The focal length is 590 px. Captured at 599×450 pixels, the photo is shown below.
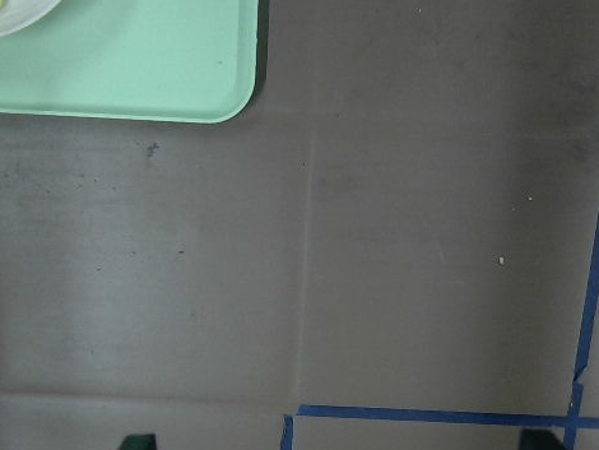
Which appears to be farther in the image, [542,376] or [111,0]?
[542,376]

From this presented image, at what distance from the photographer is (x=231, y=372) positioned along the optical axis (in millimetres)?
480

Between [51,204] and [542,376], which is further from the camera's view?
[542,376]

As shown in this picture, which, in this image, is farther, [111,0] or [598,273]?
[598,273]

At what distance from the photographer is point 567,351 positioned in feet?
1.582

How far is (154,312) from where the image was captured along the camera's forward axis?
0.470 metres

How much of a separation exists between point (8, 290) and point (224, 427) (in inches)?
8.13

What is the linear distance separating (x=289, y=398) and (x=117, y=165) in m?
0.232

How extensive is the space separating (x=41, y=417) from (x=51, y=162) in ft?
0.693

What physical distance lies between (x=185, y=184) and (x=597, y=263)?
1.078ft

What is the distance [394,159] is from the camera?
0.453 m

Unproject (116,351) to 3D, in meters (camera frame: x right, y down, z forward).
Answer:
(-0.148, 0.102, 0.474)

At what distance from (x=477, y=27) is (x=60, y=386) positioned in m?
0.430

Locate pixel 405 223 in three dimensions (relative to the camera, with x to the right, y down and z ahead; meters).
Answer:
(0.083, -0.001, 0.462)

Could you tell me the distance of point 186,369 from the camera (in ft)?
1.570

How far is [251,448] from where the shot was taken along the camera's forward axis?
0.492m

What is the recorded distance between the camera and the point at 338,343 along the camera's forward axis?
0.478 meters

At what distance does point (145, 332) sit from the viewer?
1.549 feet

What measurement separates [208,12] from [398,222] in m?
0.211

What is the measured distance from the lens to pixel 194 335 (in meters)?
0.474

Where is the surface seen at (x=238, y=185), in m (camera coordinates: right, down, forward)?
(-0.047, -0.030, 0.454)
